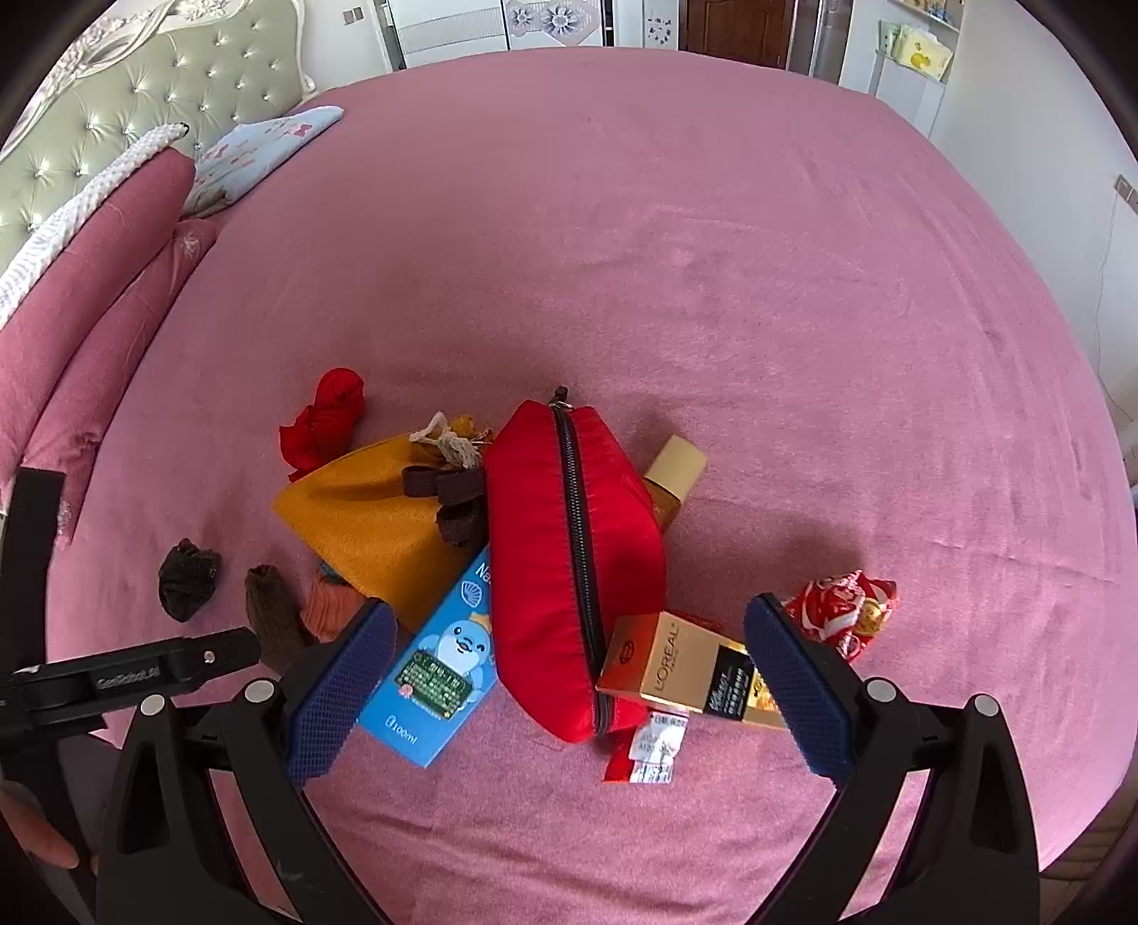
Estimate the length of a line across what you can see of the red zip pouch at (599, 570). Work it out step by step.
Physical size ≈ 8.5 cm
Opposite edges: (490, 575), (666, 567)
Size in the image = √((666 - 490)² + (575 - 567)²) = 176 px
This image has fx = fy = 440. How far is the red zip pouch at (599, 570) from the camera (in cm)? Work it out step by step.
Depth = focal length × physical size / size in the image = 440 × 8.5 / 176 = 21.2 cm
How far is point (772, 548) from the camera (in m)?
0.248
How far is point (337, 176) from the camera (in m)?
0.541
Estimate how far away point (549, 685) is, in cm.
17.9
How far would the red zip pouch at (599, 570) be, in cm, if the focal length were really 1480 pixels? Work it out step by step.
Depth = focal length × physical size / size in the image = 1480 × 8.5 / 176 = 71.5 cm
